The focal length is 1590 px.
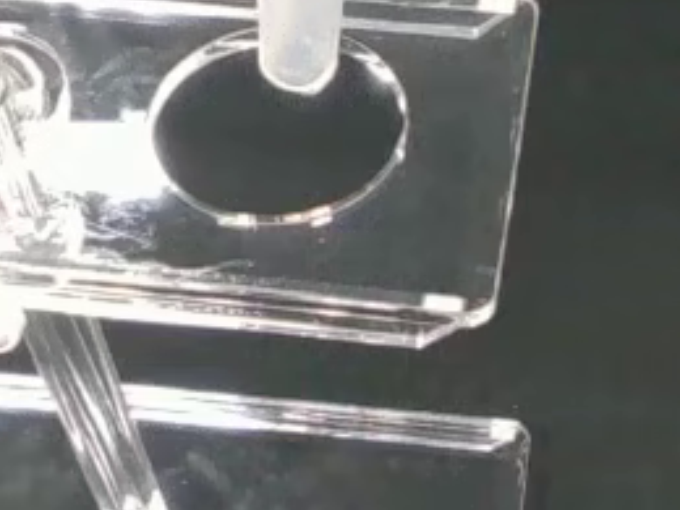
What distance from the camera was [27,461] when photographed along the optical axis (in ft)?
1.48

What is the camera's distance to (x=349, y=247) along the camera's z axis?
0.869ft

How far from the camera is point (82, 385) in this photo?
1.184ft

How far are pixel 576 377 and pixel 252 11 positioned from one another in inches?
7.71

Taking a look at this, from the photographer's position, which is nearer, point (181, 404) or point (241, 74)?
point (241, 74)

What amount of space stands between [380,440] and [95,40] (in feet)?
0.60

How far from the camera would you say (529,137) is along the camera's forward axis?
0.51 metres

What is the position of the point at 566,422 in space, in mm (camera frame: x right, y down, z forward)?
(64, 47, 447)

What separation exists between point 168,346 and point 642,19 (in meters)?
0.20

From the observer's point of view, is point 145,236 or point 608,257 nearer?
point 145,236

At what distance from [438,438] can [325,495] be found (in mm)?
36

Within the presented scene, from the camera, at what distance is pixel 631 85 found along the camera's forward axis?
52.3 centimetres

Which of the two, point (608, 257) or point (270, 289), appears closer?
point (270, 289)

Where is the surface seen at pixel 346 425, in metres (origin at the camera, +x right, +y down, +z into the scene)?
(0.002, 0.048, 0.451)

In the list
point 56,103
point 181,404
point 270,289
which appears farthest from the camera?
point 181,404

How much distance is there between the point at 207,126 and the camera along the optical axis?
0.929 feet

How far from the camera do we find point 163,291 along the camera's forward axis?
26.6cm

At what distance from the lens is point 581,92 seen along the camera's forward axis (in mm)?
523

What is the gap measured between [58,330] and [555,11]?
264 mm

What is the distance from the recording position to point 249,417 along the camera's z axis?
454 millimetres

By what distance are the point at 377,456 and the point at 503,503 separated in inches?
1.49

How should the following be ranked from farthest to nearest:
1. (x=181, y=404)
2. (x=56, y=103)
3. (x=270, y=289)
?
1. (x=181, y=404)
2. (x=56, y=103)
3. (x=270, y=289)

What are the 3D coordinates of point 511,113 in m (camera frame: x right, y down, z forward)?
(0.030, -0.025, 0.279)
